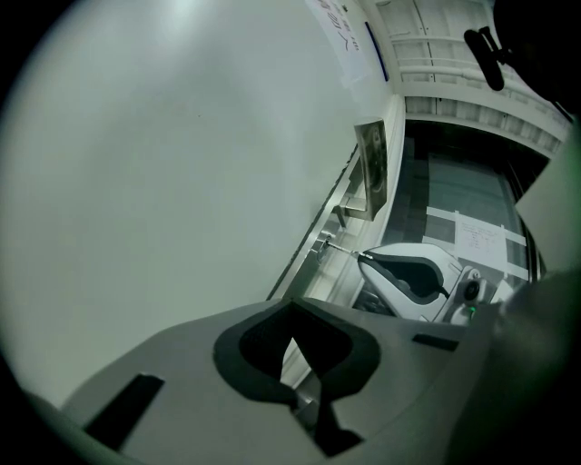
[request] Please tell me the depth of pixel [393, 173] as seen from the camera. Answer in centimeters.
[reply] 33 centimeters
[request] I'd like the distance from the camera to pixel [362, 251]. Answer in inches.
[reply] 10 inches
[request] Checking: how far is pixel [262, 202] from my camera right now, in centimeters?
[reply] 11 centimeters
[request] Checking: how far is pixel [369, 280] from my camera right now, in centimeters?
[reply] 13 centimeters
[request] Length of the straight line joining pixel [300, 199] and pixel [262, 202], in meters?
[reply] 0.05 meters
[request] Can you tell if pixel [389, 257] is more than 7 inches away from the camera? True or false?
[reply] false
